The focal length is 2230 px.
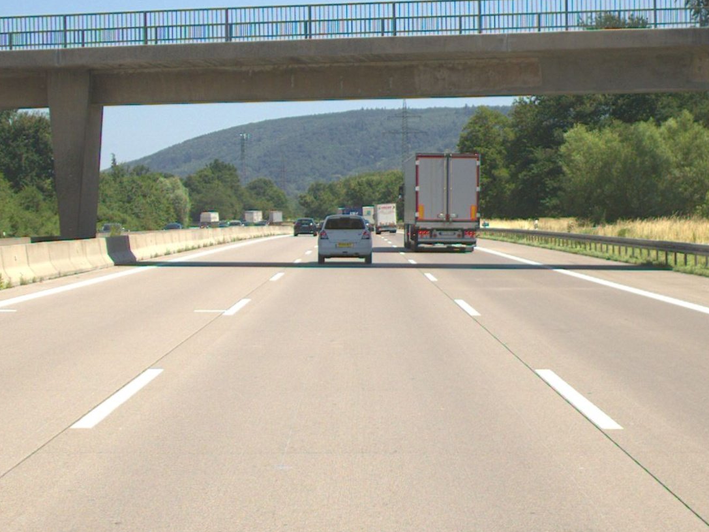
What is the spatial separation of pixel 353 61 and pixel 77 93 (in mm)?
8403

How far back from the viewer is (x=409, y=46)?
6331 centimetres

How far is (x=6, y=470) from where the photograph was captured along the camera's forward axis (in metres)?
13.3

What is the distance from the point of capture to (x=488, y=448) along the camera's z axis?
572 inches

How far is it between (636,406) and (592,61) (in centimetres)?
4701

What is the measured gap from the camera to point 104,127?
6681 centimetres

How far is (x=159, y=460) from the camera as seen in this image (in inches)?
543

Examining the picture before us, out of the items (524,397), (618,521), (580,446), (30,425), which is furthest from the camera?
(524,397)

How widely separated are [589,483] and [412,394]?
6154mm

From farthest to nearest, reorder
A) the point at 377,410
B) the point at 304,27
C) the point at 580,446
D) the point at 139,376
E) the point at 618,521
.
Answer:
the point at 304,27
the point at 139,376
the point at 377,410
the point at 580,446
the point at 618,521

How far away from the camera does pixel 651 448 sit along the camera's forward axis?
47.8ft

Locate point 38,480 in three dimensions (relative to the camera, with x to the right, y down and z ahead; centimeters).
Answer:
(-179, 121, 1273)

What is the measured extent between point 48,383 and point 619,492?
8519 mm

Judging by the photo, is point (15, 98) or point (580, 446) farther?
point (15, 98)

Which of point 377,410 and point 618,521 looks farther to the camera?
point 377,410

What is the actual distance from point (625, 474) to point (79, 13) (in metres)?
54.1

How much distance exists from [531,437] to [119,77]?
5317cm

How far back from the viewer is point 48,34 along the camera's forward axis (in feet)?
216

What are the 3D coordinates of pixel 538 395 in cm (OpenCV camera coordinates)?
(154, 108, 1868)

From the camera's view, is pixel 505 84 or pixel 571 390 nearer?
pixel 571 390

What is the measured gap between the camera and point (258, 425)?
634 inches

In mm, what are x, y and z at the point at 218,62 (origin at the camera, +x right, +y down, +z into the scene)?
(-4030, -6007, 66453)

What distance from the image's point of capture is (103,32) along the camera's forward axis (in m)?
65.7
